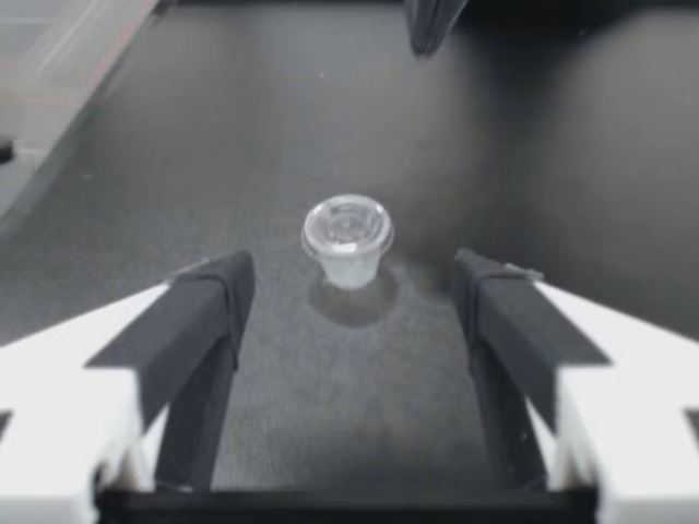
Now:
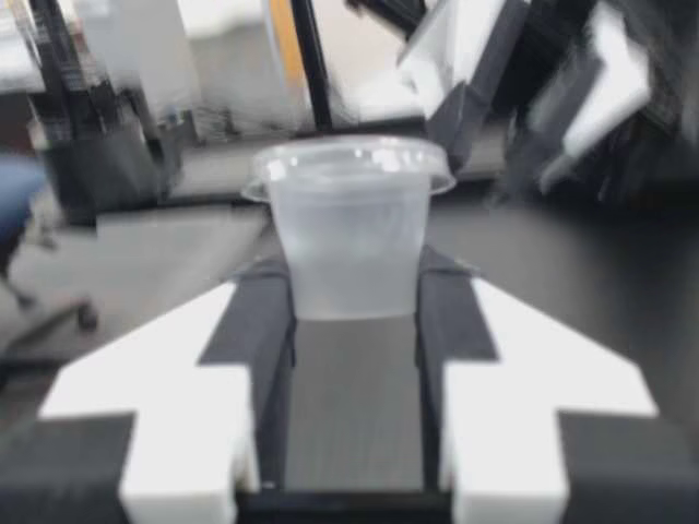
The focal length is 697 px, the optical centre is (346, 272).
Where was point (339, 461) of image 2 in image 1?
[243, 235]
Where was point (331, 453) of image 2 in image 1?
[236, 229]
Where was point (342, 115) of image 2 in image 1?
out of view
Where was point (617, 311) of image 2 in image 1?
[485, 111]
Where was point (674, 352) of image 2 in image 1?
[525, 149]
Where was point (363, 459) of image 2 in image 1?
[264, 233]
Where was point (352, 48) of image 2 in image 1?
out of view
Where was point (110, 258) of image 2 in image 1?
out of view
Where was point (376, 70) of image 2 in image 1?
out of view
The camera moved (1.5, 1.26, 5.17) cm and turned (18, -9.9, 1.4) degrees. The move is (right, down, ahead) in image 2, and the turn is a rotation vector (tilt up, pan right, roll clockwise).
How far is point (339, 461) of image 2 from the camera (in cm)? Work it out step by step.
Same point in image 1: (243, 235)
Lens distortion: small
With the camera's turn undone = (243, 235) rotated by (-18, 9.9, -1.4) degrees = (366, 459)
Parallax in x = 366 - 339 = 27 px
Pixels from centre = 366 - 346 = 20 px
Depth = (focal length × move right - pixels from centre × move ahead) / parallax = (697 × 1.5 - 20 × 5.17) / 27 = (1045.5 - 103.4) / 27 = 942.1 / 27 = 34.9 cm
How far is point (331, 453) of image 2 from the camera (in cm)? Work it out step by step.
Same point in image 1: (236, 229)
Lens distortion: small
With the camera's turn undone = (236, 229) rotated by (-18, 9.9, -1.4) degrees = (359, 453)
Parallax in x = 359 - 331 = 28 px
Pixels from centre = 359 - 346 = 13 px
Depth = (focal length × move right - pixels from centre × move ahead) / parallax = (697 × 1.5 - 13 × 5.17) / 28 = (1045.5 - 67.21) / 28 = 978.29 / 28 = 34.9 cm
